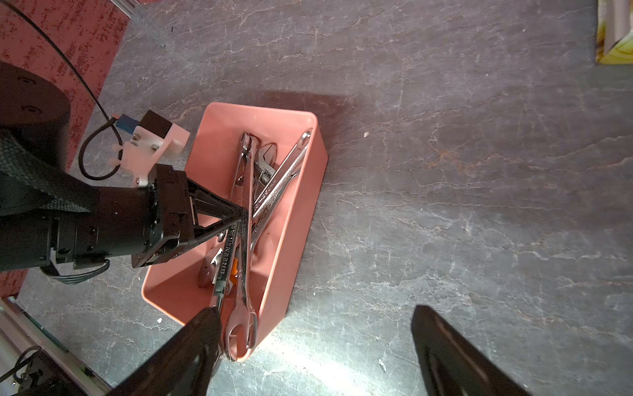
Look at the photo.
(1) Please say whether the salmon-pink storage box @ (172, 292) lies to the right of the robot's hand.
Solution: No
(2) What's the remaining forward stroke to the salmon-pink storage box?
Solution: 12.8 centimeters
